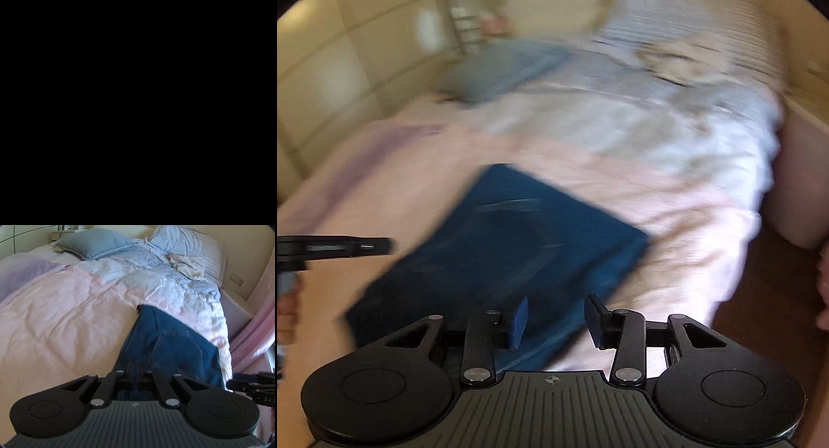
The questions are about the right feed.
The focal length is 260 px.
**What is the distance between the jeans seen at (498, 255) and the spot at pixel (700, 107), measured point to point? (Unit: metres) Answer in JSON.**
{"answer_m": 0.507}

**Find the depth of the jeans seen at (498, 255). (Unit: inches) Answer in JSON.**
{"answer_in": 10.4}

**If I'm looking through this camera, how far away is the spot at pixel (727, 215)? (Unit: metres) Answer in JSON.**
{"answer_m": 0.270}

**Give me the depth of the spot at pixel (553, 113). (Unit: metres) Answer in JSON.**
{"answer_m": 0.549}

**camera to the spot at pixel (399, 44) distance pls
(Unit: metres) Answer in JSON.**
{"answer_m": 1.330}

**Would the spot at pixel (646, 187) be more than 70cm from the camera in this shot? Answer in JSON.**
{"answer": false}

